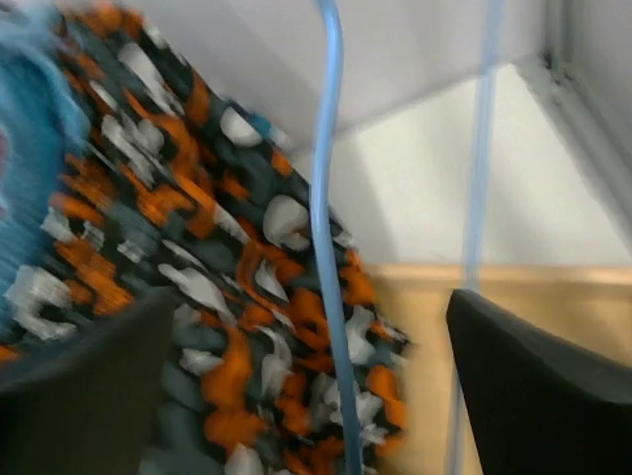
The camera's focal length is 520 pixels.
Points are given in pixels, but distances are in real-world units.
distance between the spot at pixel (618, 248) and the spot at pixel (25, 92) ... 54.8 cm
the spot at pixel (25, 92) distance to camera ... 31.8 cm
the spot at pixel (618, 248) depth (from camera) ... 53.0 cm
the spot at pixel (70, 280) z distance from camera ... 23.4 cm
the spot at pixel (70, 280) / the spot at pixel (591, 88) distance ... 63.0 cm
